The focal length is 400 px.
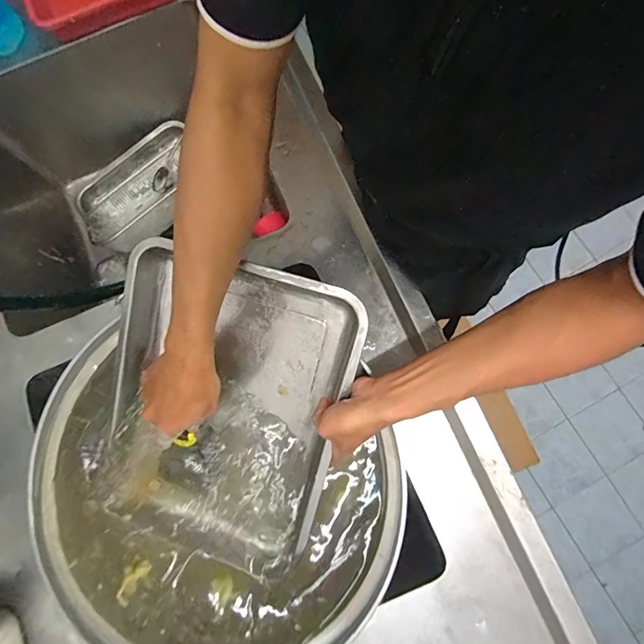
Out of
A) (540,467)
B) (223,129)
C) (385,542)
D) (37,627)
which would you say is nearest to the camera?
(223,129)

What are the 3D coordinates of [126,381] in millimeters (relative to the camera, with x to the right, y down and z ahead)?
(-250, 76, 514)

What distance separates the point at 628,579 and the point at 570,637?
1.132 m

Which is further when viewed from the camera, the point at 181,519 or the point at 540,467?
the point at 540,467

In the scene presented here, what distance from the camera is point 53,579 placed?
0.505 m

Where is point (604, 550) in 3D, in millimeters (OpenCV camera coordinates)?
(907, 734, 1292)

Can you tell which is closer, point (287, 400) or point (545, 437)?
point (287, 400)

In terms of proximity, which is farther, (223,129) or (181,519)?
(181,519)

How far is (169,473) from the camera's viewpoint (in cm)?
52.2

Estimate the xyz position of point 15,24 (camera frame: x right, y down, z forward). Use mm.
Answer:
(-506, -491, 665)

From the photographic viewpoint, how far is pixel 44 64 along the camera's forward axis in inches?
28.01

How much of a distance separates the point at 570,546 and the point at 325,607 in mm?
1189

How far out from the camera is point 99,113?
0.828 metres

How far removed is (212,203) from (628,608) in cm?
167.5

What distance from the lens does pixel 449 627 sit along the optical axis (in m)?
0.486

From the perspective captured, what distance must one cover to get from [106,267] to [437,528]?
752 millimetres

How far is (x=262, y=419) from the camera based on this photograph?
525 mm

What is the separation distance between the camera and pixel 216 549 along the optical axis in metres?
0.499

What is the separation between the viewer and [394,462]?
47.0 cm

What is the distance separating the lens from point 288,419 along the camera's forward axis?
1.699 feet

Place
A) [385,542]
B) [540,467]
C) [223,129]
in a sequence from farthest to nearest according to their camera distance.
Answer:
[540,467] > [385,542] > [223,129]

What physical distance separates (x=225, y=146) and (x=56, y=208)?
81.9cm

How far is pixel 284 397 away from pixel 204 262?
0.215 meters
